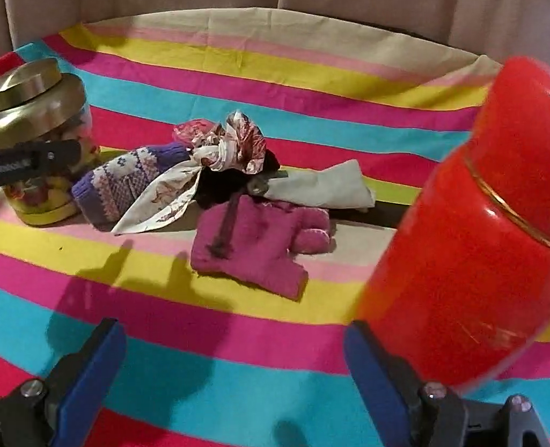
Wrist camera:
Operator: Estimate the distance between the camera and the red thermos located at (499, 241). Give it in centimetres. Return JSON.
Robot: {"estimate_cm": 12.6}
Operator: which one closer to camera, the purple knitted sock or the spot at (460, 60)? Return JSON.
Robot: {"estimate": "purple knitted sock"}
Operator: Point to the magenta glove. Return JSON.
Robot: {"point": [257, 241]}
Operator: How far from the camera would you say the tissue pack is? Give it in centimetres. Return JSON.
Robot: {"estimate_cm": null}
Operator: Tell me the distance from the viewpoint to the knotted floral cloth. Give it in centimetres. Return JSON.
Robot: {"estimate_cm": 30.5}
Operator: Can you tell how far the spot at (20, 330) is from the camera? Give it in centimetres. Return JSON.
Robot: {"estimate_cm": 22.1}
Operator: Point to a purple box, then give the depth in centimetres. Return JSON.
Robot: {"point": null, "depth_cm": null}
